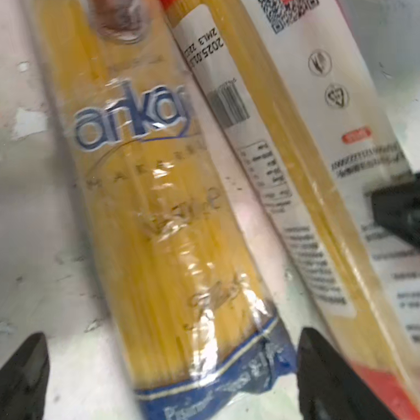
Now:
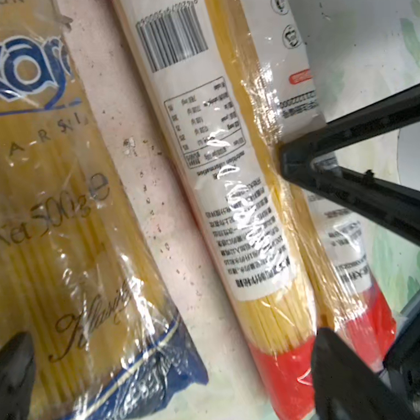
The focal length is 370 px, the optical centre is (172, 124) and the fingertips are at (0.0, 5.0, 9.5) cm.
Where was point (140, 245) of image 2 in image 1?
[244, 247]
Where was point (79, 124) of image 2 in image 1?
[200, 149]
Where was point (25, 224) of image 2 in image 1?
[167, 220]
